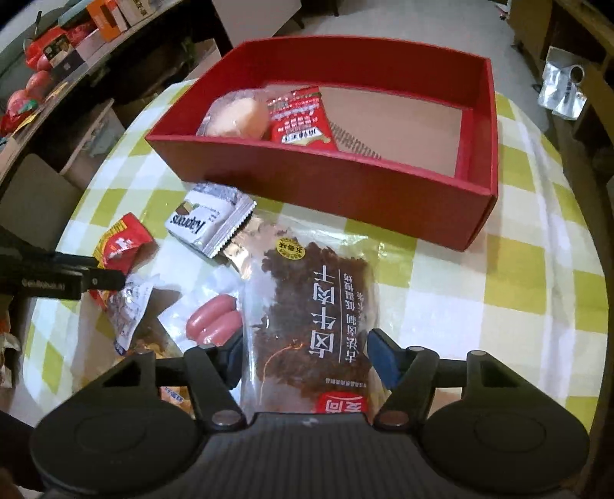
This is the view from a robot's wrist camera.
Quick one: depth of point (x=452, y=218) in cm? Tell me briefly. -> Roughly 15.6 cm from the viewpoint.
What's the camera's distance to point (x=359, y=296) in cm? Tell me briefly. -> I'd say 14.3 cm.
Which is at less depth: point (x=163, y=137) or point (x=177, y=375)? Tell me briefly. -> Should be point (x=177, y=375).
